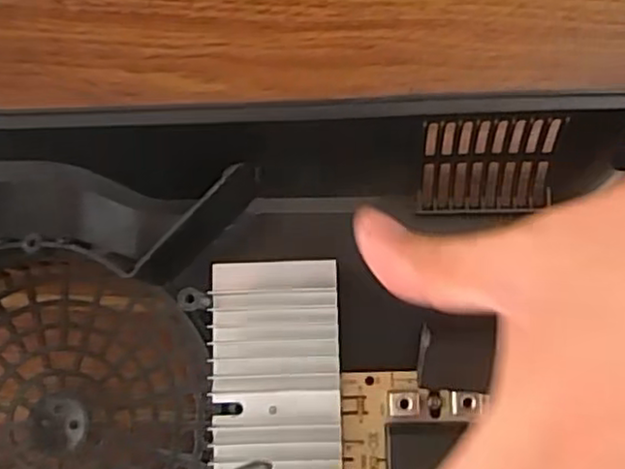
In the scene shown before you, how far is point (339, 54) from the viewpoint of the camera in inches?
11.15

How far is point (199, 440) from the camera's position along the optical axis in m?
0.252

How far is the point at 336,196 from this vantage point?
0.265m

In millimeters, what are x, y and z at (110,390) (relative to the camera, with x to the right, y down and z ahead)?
(-76, 60, 258)

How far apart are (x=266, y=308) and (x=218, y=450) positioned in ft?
0.169

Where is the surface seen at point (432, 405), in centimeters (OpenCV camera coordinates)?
(4.4, 6.2, 24.0)

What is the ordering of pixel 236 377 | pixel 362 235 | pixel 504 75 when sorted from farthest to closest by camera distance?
pixel 504 75, pixel 236 377, pixel 362 235

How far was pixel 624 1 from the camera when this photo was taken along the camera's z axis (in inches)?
10.88

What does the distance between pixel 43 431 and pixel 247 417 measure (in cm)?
8.4

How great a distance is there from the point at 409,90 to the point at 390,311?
93 mm

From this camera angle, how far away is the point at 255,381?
9.36 inches

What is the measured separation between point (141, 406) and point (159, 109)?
120 millimetres

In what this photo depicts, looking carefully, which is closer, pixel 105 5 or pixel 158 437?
pixel 158 437

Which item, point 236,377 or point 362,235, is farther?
point 236,377

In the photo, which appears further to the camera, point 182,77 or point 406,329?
point 182,77

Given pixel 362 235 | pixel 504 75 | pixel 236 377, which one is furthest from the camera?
pixel 504 75

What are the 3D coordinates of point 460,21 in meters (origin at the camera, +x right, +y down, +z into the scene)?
(0.062, -0.088, 0.280)

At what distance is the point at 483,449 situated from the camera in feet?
0.472

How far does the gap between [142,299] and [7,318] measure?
0.056 meters

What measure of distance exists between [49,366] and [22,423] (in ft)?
0.076

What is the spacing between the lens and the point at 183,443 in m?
0.251

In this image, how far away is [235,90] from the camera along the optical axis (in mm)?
284

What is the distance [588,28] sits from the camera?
0.276m
